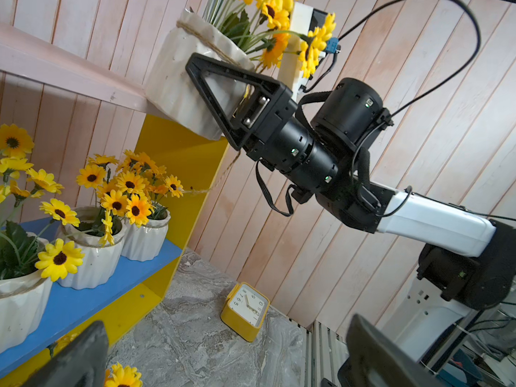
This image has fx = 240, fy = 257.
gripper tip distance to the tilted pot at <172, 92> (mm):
175
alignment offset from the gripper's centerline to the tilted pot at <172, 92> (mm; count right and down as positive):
[-47, -64]
